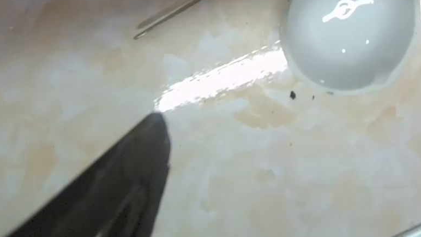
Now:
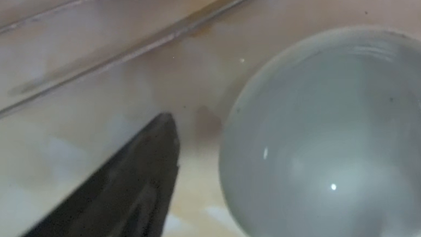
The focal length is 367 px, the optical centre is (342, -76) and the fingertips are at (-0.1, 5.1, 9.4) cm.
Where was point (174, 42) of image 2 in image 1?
out of view
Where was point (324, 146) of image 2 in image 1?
[336, 25]
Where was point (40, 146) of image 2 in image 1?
[157, 61]
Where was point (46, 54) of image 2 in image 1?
out of view
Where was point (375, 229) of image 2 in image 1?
[370, 71]
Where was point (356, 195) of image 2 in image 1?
[356, 53]
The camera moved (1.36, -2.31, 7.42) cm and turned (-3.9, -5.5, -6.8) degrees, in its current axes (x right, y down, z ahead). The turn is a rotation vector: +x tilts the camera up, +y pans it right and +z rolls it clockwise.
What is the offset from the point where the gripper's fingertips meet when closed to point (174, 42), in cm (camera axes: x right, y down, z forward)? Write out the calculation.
Match in image 1: out of view, so can't triangulate
Estimated depth ≈ 10.5 cm
Right of the camera ≈ -4.8 cm
Down from the camera ≈ 3.1 cm
Offset = (right, down, depth) - fingertips = (-4.8, 3.1, 10.5) - (-0.1, 5.1, 9.4) = (-4.7, -2.0, 1.1) cm
If I closed now, would that point be between the fingertips? no
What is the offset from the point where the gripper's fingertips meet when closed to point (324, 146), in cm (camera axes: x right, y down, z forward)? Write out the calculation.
Match in image 1: (336, 25)
Lens distortion: small
Corrected for the turn = (336, 25) rotated by (3.9, 5.5, 6.8) degrees = (361, -1)
Shift in y = -1 - 146 = -147 px
Pixels from centre = -1 - (-76) = 75 px
Depth = (focal length * move down - pixels from centre * move ahead) / shift = (367 * (-2.31) - 75 * 7.42) / (-147) = (-847.77 - 556.5) / (-147) = -1404.27 / (-147) = 9.6 cm
Right of the camera ≈ -0.5 cm
Down from the camera ≈ 5.4 cm
Offset = (right, down, depth) - fingertips = (-0.5, 5.4, 9.6) - (-0.1, 5.1, 9.4) = (-0.4, 0.3, 0.2) cm
If I closed now, would that point be between the fingertips? yes
